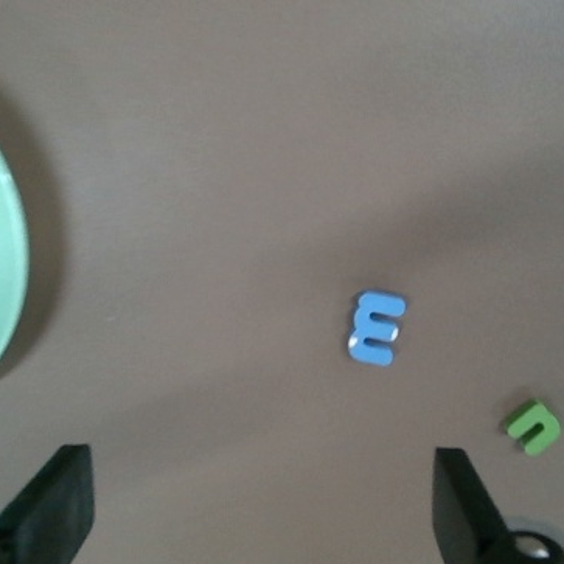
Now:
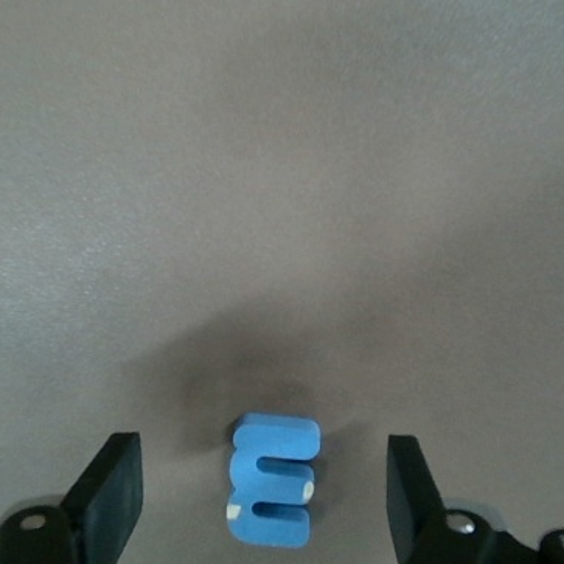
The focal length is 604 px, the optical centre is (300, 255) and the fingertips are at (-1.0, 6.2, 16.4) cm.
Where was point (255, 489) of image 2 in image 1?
[367, 330]
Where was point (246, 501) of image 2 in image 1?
[360, 336]
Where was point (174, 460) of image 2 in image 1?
[318, 312]
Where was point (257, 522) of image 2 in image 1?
[365, 349]
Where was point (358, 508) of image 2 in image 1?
[419, 349]
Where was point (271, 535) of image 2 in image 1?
[371, 357]
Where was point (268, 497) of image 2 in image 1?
[373, 335]
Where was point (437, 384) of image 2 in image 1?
[468, 283]
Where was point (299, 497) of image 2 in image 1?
[389, 337]
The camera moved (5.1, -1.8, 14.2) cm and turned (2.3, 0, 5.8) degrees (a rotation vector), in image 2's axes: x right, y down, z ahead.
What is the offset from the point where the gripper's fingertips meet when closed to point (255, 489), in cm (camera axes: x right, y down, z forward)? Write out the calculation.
In image 1: (367, 330)
Lens distortion: small
With the camera's turn undone = (367, 330) rotated by (-2.3, 0, -5.8) degrees = (376, 347)
Disparity in y = 347 - 489 = -142 px
Pixels from centre = 347 - 255 = 92 px
Depth = (focal length * move down - pixels from centre * move ahead) / disparity = (604 * (-1.8) - 92 * 14.2) / (-142) = (-1087.2 - 1306.4) / (-142) = -2393.6 / (-142) = 16.9 cm
Right of the camera = (x - centre x) * depth / focal length = (255 - 300) * 16.9 / 604 = -1.3 cm
Down from the camera = (y - centre y) * depth / focal length = (489 - 255) * 16.9 / 604 = 6.5 cm
Offset = (right, down, depth) - fingertips = (-1.3, 6.5, 16.9) - (-1.0, 6.2, 16.4) = (-0.3, 0.3, 0.5) cm
Between the fingers? yes
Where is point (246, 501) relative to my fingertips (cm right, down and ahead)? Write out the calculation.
In image 1: (360, 336)
Lens distortion: small
With the camera's turn undone = (360, 336) rotated by (-2.3, 0, -5.8) degrees = (370, 354)
Disparity in y = 354 - 501 = -147 px
Pixels from centre = 354 - 255 = 99 px
Depth = (focal length * move down - pixels from centre * move ahead) / disparity = (604 * (-1.8) - 99 * 14.2) / (-147) = (-1087.2 - 1405.8) / (-147) = -2493 / (-147) = 17.0 cm
Right of the camera = (x - centre x) * depth / focal length = (246 - 300) * 17.0 / 604 = -1.5 cm
Down from the camera = (y - centre y) * depth / focal length = (501 - 255) * 17.0 / 604 = 6.9 cm
Offset = (right, down, depth) - fingertips = (-1.5, 6.9, 17.0) - (-1.0, 6.2, 16.4) = (-0.5, 0.7, 0.6) cm
Between the fingers? maybe
